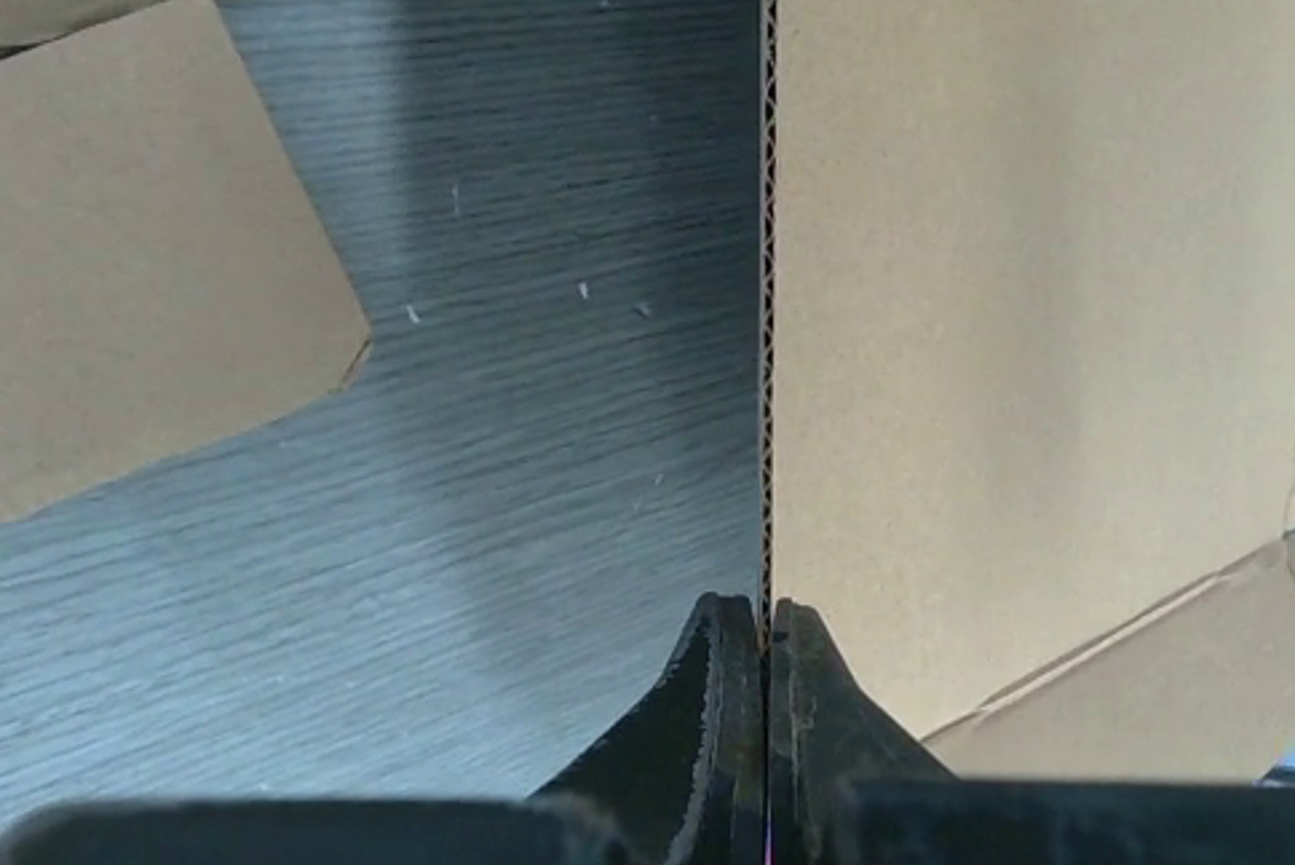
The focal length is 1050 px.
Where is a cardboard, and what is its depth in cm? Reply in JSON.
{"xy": [143, 298], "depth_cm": 14.9}
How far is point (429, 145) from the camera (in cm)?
18.3
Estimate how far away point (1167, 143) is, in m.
0.239
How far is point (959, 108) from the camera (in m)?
0.191
